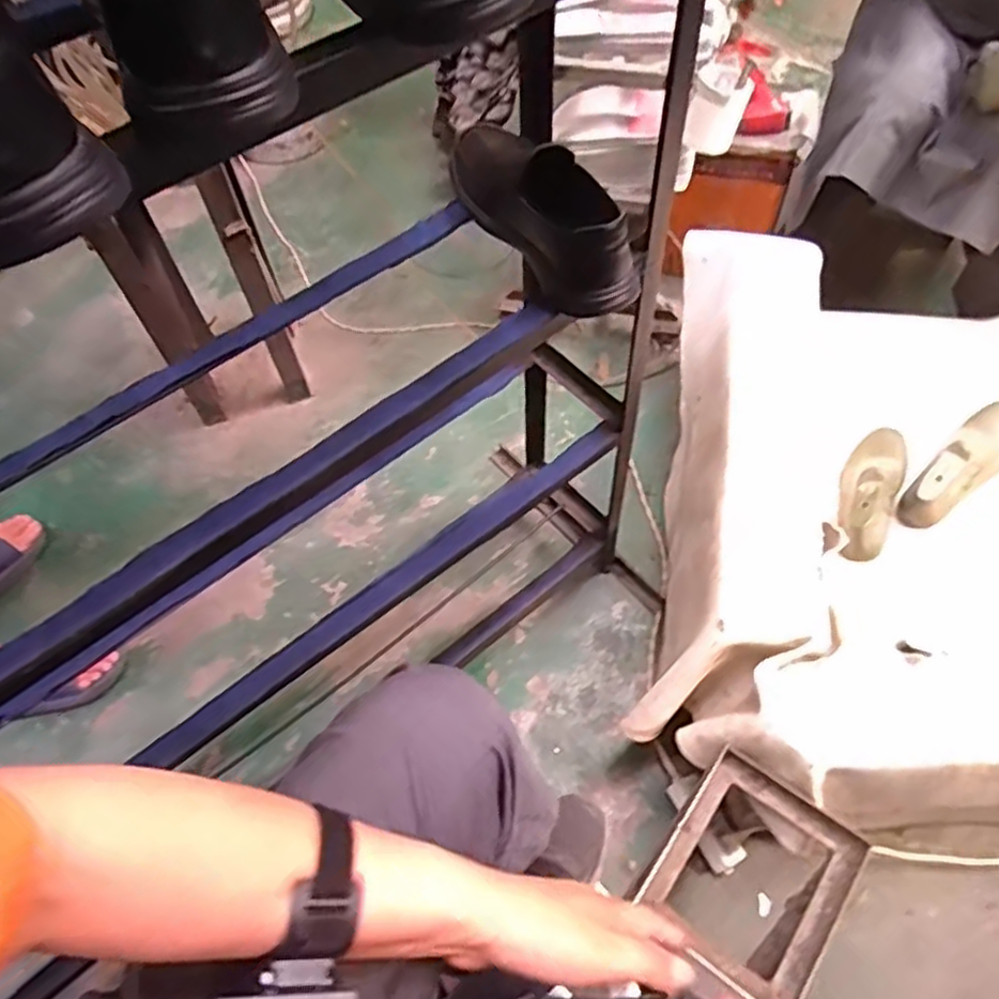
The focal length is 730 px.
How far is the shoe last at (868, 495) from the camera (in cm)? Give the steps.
Edge pixels: (887, 427), (849, 560)
True span ~ 21.8 cm
Apparent span = sqrt((887 - 849)**2 + (560 - 427)**2) = 138 px
Depth = focal length * true span / apparent span = 730 * 21.8 / 138 = 115.3 cm
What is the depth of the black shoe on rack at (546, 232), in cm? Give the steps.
Edge pixels: (474, 125), (626, 309)
True span ~ 23.6 cm
Apparent span = sqrt((626 - 474)**2 + (309 - 125)**2) = 239 px
Depth = focal length * true span / apparent span = 730 * 23.6 / 239 = 72.1 cm
